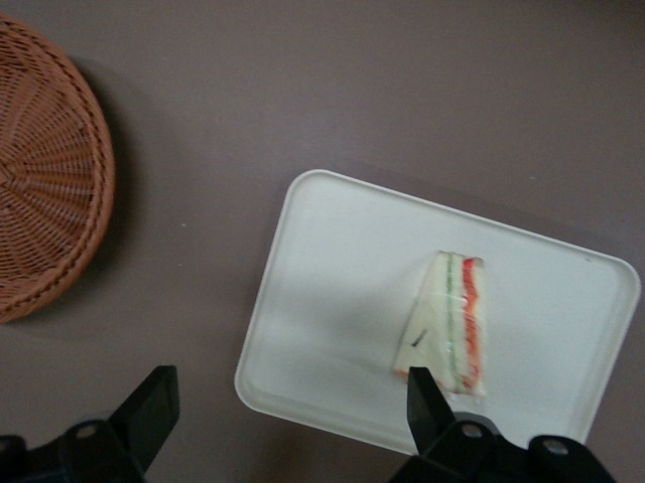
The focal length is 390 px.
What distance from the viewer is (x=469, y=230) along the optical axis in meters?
0.407

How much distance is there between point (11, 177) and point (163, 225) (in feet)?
0.526

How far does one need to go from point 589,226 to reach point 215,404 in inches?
17.42

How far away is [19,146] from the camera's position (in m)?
0.399

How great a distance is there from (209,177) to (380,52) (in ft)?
0.717

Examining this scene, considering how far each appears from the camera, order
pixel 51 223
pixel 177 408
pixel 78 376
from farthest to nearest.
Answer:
pixel 78 376, pixel 51 223, pixel 177 408

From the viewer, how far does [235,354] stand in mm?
424

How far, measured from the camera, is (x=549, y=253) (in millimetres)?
406

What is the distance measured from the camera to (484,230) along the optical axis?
0.406 meters

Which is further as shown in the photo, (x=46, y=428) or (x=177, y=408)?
(x=46, y=428)

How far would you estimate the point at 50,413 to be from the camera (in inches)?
17.02

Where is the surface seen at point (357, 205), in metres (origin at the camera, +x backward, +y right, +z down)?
(-0.407, 0.033, -0.043)

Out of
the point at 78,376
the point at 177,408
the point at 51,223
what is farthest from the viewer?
the point at 78,376

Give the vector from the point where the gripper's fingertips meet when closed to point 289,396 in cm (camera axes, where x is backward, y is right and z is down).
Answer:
(-25.9, -2.6, 11.1)

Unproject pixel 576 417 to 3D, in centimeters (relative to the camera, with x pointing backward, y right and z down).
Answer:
(-41.5, 26.9, 18.2)

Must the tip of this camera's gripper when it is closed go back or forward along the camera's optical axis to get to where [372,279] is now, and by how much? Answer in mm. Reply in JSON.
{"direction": "forward", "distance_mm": 249}

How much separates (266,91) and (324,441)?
1.252ft

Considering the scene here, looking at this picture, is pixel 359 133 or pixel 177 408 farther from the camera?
pixel 359 133

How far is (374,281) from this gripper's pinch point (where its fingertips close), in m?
0.258

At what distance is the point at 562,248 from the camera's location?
1.332 ft

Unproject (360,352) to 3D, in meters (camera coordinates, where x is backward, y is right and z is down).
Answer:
(-0.419, 0.037, 0.114)

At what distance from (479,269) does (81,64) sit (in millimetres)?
460

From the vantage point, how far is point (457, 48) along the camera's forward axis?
15.58 inches

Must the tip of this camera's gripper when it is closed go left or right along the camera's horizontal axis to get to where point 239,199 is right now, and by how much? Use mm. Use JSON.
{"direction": "left", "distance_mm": 78}

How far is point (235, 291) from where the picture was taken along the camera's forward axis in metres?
0.419

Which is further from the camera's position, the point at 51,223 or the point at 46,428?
the point at 46,428

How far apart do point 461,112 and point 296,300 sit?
0.851 feet
